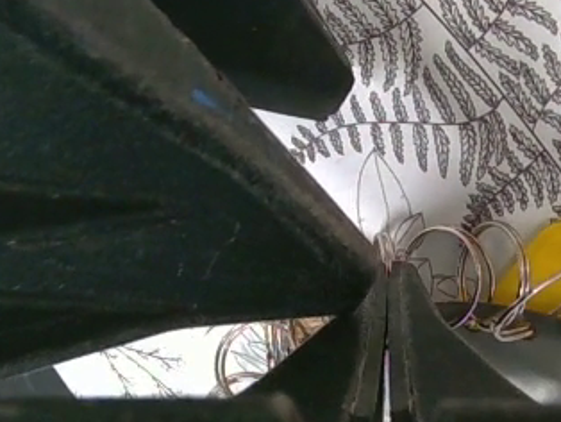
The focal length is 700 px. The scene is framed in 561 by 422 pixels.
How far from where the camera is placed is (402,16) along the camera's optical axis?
0.463 feet

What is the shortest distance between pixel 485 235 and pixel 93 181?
0.094 meters

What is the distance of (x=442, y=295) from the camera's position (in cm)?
15.7

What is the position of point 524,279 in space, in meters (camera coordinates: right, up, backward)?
(0.050, -0.014, -0.139)

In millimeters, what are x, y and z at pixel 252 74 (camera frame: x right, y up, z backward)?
(-5, 25, -129)

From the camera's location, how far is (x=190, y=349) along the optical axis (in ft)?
0.697

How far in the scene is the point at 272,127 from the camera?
0.169 metres

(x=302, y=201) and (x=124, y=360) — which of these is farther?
(x=124, y=360)

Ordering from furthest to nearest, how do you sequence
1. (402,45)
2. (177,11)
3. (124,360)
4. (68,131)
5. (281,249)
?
(124,360), (402,45), (177,11), (281,249), (68,131)

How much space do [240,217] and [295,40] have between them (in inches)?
1.99

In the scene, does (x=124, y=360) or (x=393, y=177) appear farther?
(x=124, y=360)

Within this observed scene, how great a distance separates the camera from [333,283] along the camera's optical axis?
100mm

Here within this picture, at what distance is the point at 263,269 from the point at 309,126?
75mm

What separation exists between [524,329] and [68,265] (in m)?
0.094

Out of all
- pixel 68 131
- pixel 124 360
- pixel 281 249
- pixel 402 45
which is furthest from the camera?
pixel 124 360

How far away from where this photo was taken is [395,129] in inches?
5.92

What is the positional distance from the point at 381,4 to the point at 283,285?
7.2 cm

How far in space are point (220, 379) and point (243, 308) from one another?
11.4 cm

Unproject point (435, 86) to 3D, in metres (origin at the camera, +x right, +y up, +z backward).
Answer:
(0.032, 0.026, -0.142)

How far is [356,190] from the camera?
161mm

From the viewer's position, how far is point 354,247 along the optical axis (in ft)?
0.322

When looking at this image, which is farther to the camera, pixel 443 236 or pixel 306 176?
pixel 443 236

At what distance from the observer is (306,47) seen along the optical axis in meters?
0.125
